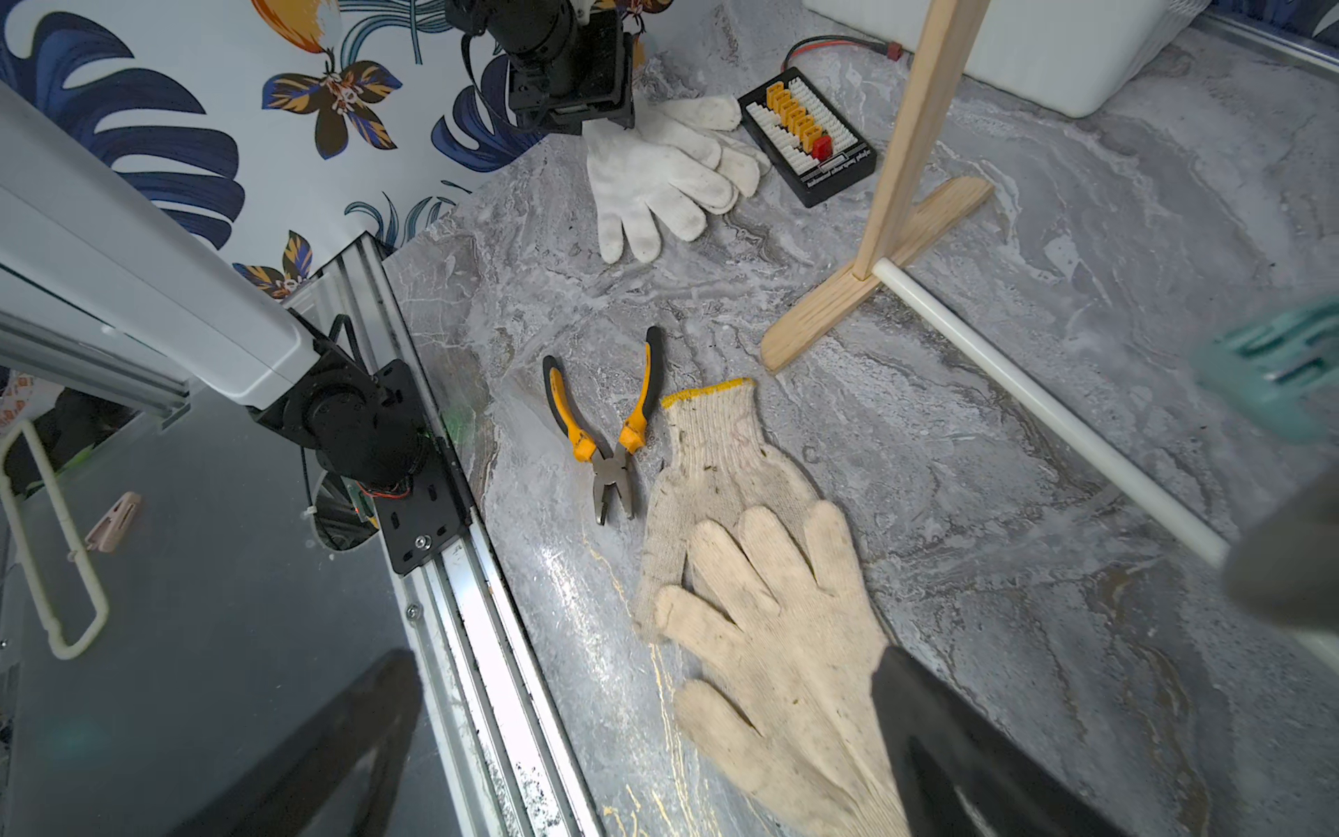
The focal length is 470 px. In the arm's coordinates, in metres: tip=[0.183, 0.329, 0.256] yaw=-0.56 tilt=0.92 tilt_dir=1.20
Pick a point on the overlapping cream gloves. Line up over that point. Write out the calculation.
Overlapping cream gloves: at (761, 579)
Where the gripper would land: (736, 652)
Gap right in the picture ~ 0.020 m
Gap up in the picture ~ 0.042 m
Picture right, in the arm's axes = (cos(yaw), sin(yaw)) = (cos(-0.56), sin(-0.56)) = (0.847, -0.531)
Picture up, in the arm's axes = (-sin(yaw), cos(yaw)) = (0.531, 0.847)
Move = gap right * picture right + gap up * picture up = 0.020 * (0.847, -0.531) + 0.042 * (0.531, 0.847) = (0.039, 0.025) m
Target = tip + move = (0.183, 0.329) + (0.039, 0.025) = (0.222, 0.354) m
Distance to move = sqrt(0.039**2 + 0.025**2) = 0.046 m
Lined up before moving (within 0.02 m)? 0.046 >= 0.02, so no
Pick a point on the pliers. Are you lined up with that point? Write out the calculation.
Pliers: at (610, 465)
Where the gripper would land: (736, 652)
Gap right in the picture ~ -0.091 m
Gap up in the picture ~ 0.124 m
Picture right, in the arm's axes = (cos(yaw), sin(yaw)) = (cos(-0.56), sin(-0.56)) = (0.847, -0.531)
Picture up, in the arm's axes = (-sin(yaw), cos(yaw)) = (0.531, 0.847)
Move = gap right * picture right + gap up * picture up = -0.091 * (0.847, -0.531) + 0.124 * (0.531, 0.847) = (-0.011, 0.153) m
Target = tip + move = (0.183, 0.329) + (-0.011, 0.153) = (0.172, 0.482) m
Distance to move = sqrt((-0.011)**2 + 0.153**2) = 0.153 m
Lined up (within 0.02 m)? 0.153 >= 0.02, so no
